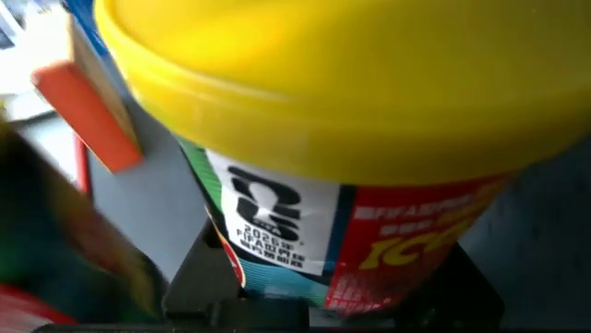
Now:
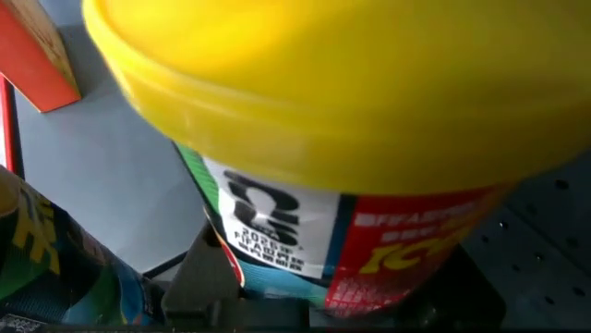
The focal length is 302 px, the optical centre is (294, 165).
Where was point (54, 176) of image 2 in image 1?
[120, 228]
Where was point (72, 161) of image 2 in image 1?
[136, 214]
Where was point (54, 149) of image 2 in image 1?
[120, 204]
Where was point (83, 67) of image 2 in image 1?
[143, 131]
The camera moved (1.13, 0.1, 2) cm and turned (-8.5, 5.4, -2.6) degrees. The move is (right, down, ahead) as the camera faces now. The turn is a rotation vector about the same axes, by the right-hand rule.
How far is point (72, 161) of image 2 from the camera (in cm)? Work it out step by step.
Same point in image 1: (136, 214)
Lens distortion: small
Corrected for the turn = (136, 214) rotated by (8.5, -5.4, 2.6) degrees = (99, 162)
Disparity in x = 99 - 72 = 27 px
Pixels from centre = 99 - 294 = -195 px
Depth = (focal length * move right - pixels from centre * move ahead) / disparity = (302 * 1.13 - (-195) * 2) / 27 = (341.26 - (-390)) / 27 = 731.26 / 27 = 27.1 cm
